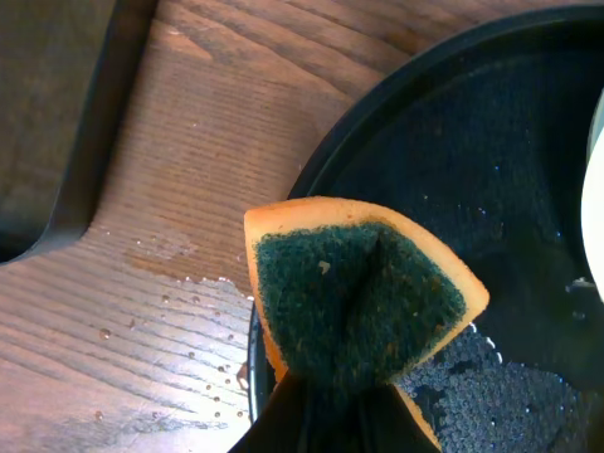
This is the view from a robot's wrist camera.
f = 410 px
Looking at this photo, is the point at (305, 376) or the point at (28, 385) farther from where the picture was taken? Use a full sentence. In terms of distance to the camera, between the point at (305, 376) and the point at (28, 385) the larger belongs to the point at (28, 385).
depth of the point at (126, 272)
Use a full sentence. The distance between the lens and the point at (126, 272) is 8.5 inches.
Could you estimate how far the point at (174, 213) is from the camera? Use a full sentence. From the viewpoint of this photo, the point at (174, 213) is 8.5 inches away.
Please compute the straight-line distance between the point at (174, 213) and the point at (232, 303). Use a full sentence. The actual distance between the point at (174, 213) and the point at (232, 303) is close to 2.2 inches.
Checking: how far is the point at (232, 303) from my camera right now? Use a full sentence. The z-distance from the camera to the point at (232, 303) is 8.4 inches.
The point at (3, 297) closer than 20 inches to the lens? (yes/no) Yes
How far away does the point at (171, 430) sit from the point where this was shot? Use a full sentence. Measured from the camera, the point at (171, 430) is 8.3 inches away.
